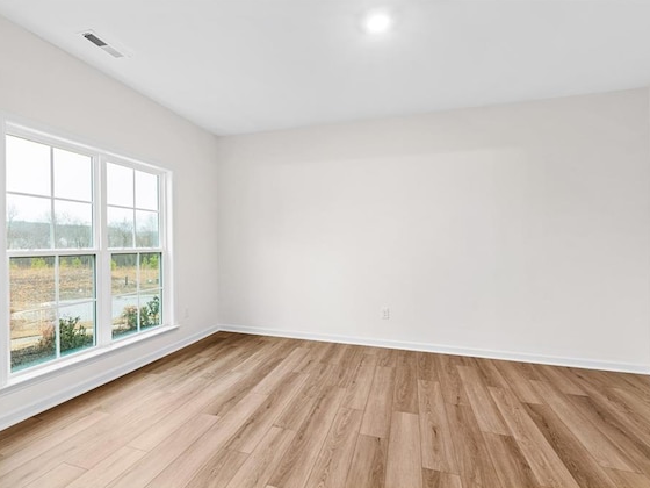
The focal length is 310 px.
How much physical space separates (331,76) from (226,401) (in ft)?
9.31

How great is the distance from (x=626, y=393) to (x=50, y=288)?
4.66 meters

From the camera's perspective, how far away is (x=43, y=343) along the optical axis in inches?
87.8

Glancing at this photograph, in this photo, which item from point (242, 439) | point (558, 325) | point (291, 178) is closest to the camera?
point (242, 439)

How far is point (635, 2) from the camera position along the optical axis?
6.50 feet

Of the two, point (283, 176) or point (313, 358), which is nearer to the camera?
point (313, 358)

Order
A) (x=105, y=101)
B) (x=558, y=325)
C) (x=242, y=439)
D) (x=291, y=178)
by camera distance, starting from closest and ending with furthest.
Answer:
(x=242, y=439) → (x=105, y=101) → (x=558, y=325) → (x=291, y=178)

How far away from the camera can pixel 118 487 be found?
1.49m

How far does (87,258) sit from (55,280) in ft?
1.03

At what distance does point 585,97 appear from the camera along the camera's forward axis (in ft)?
10.5

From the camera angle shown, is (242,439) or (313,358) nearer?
(242,439)

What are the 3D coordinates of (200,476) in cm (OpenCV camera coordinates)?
(-66, 122, 159)

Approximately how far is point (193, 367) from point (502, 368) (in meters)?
3.01

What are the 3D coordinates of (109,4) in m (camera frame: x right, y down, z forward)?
(-1.32, -1.47, 1.82)

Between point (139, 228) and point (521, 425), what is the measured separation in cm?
368

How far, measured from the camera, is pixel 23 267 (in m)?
2.10

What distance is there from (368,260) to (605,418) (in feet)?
7.56

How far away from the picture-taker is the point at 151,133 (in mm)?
3114

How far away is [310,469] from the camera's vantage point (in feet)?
5.50

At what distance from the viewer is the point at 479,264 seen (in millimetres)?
3439

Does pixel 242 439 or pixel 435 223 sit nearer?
pixel 242 439

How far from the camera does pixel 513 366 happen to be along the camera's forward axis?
3.18 metres

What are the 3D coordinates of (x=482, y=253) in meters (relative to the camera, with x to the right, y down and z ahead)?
(1.69, 0.11, 3.43)
